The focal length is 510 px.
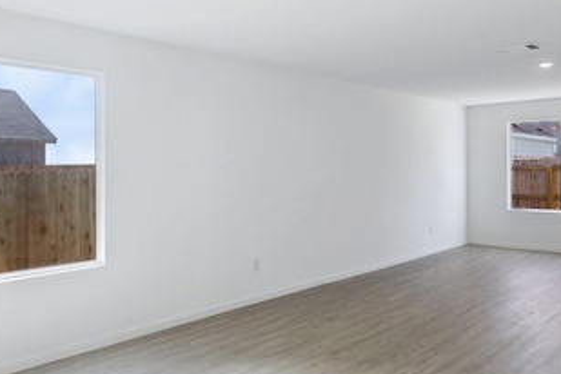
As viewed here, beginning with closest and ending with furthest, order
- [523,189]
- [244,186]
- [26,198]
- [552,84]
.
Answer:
[26,198] < [244,186] < [552,84] < [523,189]

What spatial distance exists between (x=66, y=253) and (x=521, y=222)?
6598 millimetres

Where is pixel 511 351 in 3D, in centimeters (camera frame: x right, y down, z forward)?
(166, 117, 357)

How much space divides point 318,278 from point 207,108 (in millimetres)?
2386

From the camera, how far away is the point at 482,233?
8235mm

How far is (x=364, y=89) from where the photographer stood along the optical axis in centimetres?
635

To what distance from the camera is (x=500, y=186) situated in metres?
7.95

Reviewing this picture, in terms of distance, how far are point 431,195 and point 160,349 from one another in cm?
491

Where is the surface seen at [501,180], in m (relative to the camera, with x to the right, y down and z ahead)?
(3.59, -0.11, 7.93)

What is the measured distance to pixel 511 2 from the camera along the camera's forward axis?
3.07m

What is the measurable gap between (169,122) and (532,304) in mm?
3755

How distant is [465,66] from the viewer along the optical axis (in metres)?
5.06

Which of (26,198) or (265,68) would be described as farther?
(265,68)

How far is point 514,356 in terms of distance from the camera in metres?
3.46

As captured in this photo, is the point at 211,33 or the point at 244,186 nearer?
the point at 211,33

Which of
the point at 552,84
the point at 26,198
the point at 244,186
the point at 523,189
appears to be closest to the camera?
the point at 26,198

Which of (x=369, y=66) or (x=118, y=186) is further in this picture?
(x=369, y=66)

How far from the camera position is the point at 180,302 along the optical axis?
4.50 m

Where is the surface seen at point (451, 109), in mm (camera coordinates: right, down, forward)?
(2762, -1247, 7919)

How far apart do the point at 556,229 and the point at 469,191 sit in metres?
1.48

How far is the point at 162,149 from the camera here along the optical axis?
4.33 m

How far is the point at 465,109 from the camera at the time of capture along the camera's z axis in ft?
27.1

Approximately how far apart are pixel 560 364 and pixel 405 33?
260 cm
